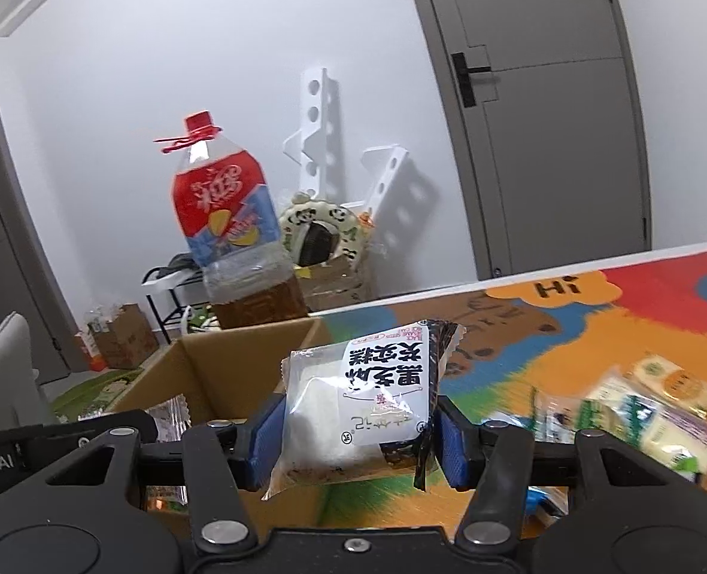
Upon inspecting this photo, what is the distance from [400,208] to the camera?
6.312 feet

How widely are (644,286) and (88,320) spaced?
2.717 m

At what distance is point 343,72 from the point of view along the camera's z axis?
172.0 centimetres

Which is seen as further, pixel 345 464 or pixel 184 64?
pixel 184 64

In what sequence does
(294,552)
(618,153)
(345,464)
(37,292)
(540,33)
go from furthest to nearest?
1. (37,292)
2. (618,153)
3. (540,33)
4. (345,464)
5. (294,552)

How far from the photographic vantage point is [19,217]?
210.0 cm

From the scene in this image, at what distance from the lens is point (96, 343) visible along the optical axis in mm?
2349

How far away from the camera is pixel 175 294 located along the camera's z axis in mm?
2330

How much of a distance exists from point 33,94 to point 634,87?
312.6 cm

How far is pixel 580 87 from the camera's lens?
1550mm

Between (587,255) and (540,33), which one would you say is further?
(587,255)

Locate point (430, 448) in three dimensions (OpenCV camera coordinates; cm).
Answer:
(2.1, 4.4, 11.5)

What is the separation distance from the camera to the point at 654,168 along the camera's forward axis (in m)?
1.543

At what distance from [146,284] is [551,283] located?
1951 millimetres

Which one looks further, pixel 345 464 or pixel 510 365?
pixel 510 365

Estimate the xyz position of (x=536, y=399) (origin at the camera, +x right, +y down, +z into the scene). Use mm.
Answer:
(117, 72, 263)

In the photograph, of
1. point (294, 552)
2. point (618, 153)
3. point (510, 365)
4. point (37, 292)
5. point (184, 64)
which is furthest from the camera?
point (37, 292)

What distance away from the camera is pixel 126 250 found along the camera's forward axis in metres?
2.279

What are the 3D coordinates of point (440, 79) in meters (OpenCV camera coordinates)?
(0.354, -0.849, 1.663)

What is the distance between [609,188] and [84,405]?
2818 millimetres

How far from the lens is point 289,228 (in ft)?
5.444

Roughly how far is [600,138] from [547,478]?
195.3 cm

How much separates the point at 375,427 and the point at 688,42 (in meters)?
1.588
